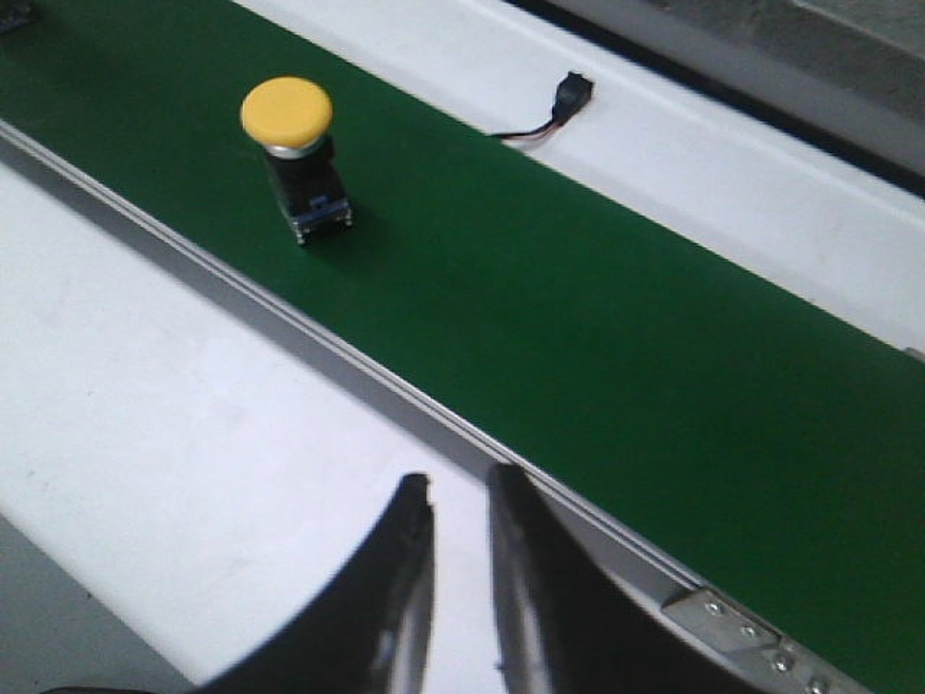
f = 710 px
Projected onto the approach axis, the distance from the fingertips to the green conveyor belt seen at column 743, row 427 comes to 18 cm.
The distance separating the yellow button from the fingertips is 21 cm.
The off-center distance of the green conveyor belt from the gripper centerline is 12 cm right.
